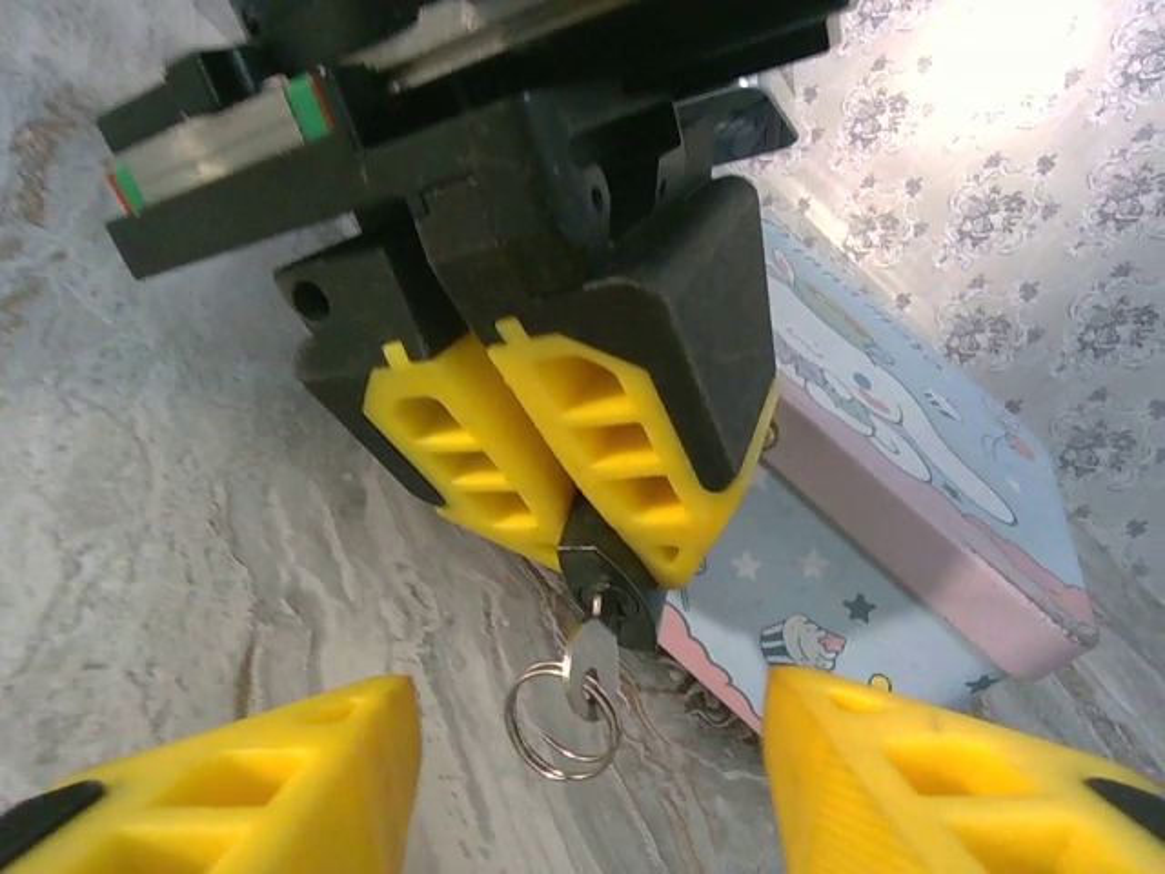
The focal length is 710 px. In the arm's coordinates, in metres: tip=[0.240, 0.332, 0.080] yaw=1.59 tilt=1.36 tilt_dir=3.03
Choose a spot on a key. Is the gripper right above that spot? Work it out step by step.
Key: pixel (587, 660)
Where the gripper would land: (415, 866)
Offset right in the picture ≈ 0.008 m
Offset up in the picture ≈ 0.017 m
Picture right, in the arm's axes = (cos(yaw), sin(yaw)) = (cos(1.59), sin(1.59)) = (-0.019, 1.000)
Picture up, in the arm's axes = (-sin(yaw), cos(yaw)) = (-1.000, -0.019)
Move = offset right × picture right + offset up × picture up = 0.008 × (-0.019, 1.000) + 0.017 × (-1.000, -0.019) = (-0.017, 0.008) m
Target = tip + move = (0.240, 0.332) + (-0.017, 0.008) = (0.223, 0.340) m
Length of the move = √((-0.017)² + 0.008²) = 0.019 m
Lined up (within 0.02 m)? 0.019 < 0.02, so yes
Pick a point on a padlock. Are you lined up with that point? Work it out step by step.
Padlock: pixel (601, 587)
Where the gripper would land: (415, 866)
Offset right in the picture ≈ 0.008 m
Offset up in the picture ≈ 0.028 m
Picture right, in the arm's axes = (cos(yaw), sin(yaw)) = (cos(1.59), sin(1.59)) = (-0.019, 1.000)
Picture up, in the arm's axes = (-sin(yaw), cos(yaw)) = (-1.000, -0.019)
Move = offset right × picture right + offset up × picture up = 0.008 × (-0.019, 1.000) + 0.028 × (-1.000, -0.019) = (-0.028, 0.007) m
Target = tip + move = (0.240, 0.332) + (-0.028, 0.007) = (0.212, 0.339) m
Length of the move = √((-0.028)² + 0.007²) = 0.029 m
Lined up (within 0.02 m)? 0.029 ≥ 0.02, so no
